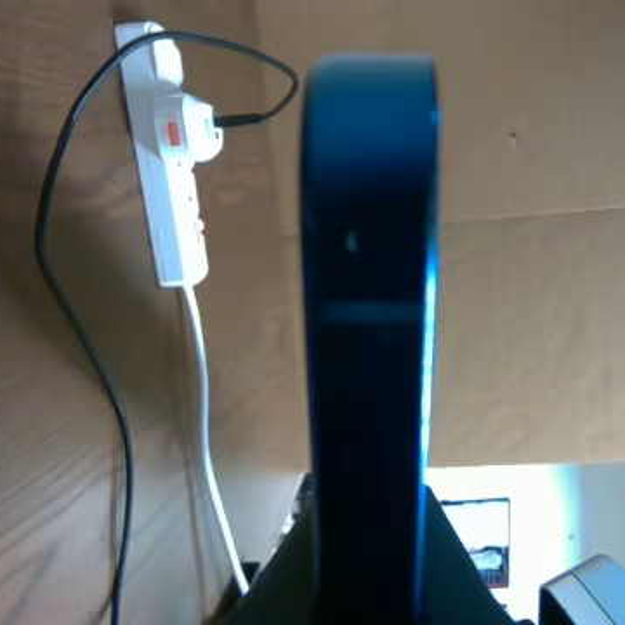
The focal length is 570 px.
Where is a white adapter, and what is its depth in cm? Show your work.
Pixel: (177, 138)
Edges: (160, 40), (202, 278)
Size in the image = sqrt((202 - 160)^2 + (278 - 40)^2) = 242 px
True size ≈ 19.0 cm
Depth = focal length * true size / size in the image = 570 * 19.0 / 242 = 44.8 cm
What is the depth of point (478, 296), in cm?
87.6
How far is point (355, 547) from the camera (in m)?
0.060
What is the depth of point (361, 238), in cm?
4.9
